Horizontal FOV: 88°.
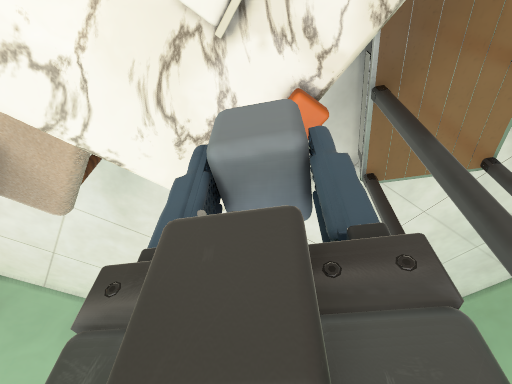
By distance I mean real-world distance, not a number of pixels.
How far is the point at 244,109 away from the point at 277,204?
0.056 metres

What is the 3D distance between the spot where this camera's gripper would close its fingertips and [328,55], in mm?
282

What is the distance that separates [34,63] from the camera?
1.237ft

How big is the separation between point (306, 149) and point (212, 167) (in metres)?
0.046

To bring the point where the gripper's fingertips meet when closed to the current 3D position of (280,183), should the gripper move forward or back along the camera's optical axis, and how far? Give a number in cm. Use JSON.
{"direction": "back", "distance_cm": 2.5}

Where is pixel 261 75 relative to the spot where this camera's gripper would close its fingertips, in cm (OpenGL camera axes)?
(0.4, 14.7, -22.5)

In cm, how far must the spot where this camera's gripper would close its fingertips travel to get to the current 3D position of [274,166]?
3.4

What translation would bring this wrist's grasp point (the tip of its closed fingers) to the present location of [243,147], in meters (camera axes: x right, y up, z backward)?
(-0.010, -0.001, 0.036)

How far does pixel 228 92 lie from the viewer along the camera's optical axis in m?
0.399

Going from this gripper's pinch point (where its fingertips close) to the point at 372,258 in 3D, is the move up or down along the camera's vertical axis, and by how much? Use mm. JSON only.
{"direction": "down", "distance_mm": 38}

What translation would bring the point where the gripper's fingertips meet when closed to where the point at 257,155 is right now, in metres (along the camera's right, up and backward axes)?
(-0.003, -0.005, 0.035)

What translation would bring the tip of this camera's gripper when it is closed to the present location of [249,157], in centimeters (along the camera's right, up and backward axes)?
(-0.7, -0.5, 3.5)

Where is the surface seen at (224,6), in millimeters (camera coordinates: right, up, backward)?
(-38, 225, -321)

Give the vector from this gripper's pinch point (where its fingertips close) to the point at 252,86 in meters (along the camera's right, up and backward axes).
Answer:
(-0.009, 0.135, -0.236)

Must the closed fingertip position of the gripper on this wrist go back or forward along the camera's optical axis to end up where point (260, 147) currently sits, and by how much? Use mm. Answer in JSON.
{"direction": "back", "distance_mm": 37}

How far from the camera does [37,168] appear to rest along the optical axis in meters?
0.797

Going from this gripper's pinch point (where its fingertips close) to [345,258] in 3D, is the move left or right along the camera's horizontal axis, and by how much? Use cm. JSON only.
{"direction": "right", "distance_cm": 1.9}

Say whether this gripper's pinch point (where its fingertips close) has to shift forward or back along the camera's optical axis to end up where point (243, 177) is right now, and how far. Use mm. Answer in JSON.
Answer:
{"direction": "back", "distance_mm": 27}

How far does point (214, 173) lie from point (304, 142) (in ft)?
0.150

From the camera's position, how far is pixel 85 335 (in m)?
0.066
